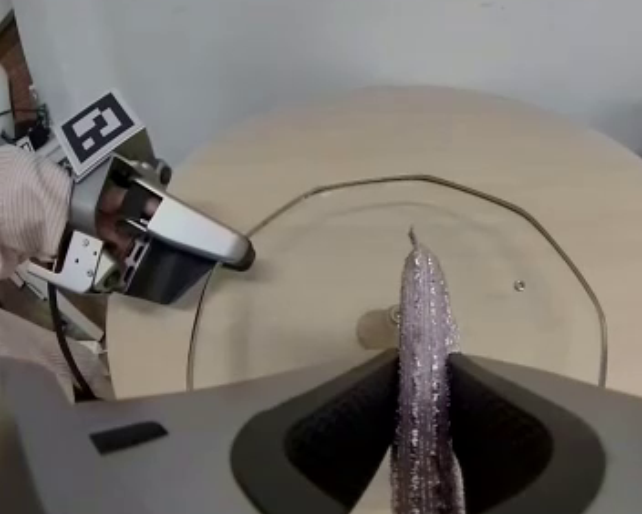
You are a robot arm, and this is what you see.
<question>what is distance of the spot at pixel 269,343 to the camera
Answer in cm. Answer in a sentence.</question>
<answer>Looking through the camera, the spot at pixel 269,343 is about 26.7cm away.</answer>
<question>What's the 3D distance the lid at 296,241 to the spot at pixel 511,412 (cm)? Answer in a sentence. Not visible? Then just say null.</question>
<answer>Between the lid at 296,241 and the spot at pixel 511,412, the distance is 30.0cm.</answer>
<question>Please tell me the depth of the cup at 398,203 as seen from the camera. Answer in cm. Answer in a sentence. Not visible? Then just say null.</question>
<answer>null</answer>
